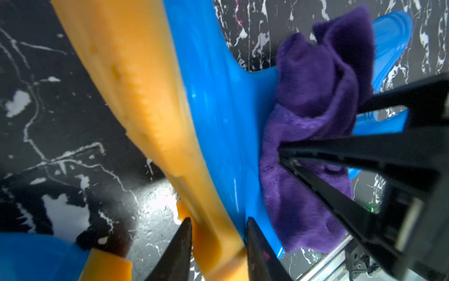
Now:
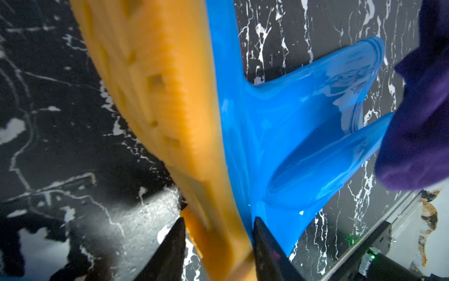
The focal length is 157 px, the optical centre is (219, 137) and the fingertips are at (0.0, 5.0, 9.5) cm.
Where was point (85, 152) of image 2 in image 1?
[91, 122]
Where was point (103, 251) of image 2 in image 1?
[120, 216]
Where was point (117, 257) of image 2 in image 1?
[133, 222]
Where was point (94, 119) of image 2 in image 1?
[94, 88]
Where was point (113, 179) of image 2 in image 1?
[121, 149]
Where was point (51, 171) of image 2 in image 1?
[61, 142]
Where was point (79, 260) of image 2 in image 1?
[100, 224]
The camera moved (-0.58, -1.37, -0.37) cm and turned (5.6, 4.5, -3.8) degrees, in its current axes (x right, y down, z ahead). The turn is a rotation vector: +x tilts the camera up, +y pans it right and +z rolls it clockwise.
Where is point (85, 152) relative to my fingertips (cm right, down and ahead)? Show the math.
In image 1: (91, 122)
Lens distortion: small, but non-square pixels can throw off triangulation
Estimated depth ≈ 9.6 cm
Right of the camera = (x − centre x) × depth / focal length = (85 − 219) × 9.6 / 157 = -8.2 cm
Down from the camera = (y − centre y) × depth / focal length = (152 − 137) × 9.6 / 157 = 0.9 cm
From the fingertips = (right, down, depth) − fingertips = (-8.2, 0.9, 9.6) − (0.0, 5.0, 9.5) = (-8.2, -4.1, 0.1) cm
Between the fingers? no
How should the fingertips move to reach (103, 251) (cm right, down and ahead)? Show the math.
In image 1: (120, 216)
Lens distortion: small
With the camera's turn undone = (120, 216) rotated by (-5.6, -4.5, 3.8) degrees = (89, 234)
Shift in y = 234 − 251 = -17 px
Pixels from centre = 234 − 137 = 97 px
Depth = (focal length × move down − pixels from centre × move ahead) / shift = (157 × (-1.37) − 97 × (-0.37)) / (-17) = (-215.09 − (-35.89)) / (-17) = -179.2 / (-17) = 10.5 cm
Right of the camera ≈ -7.8 cm
Down from the camera ≈ 7.2 cm
From the fingertips = (right, down, depth) − fingertips = (-7.8, 7.2, 10.5) − (0.0, 5.0, 9.5) = (-7.8, 2.2, 1.0) cm
Between the fingers? no
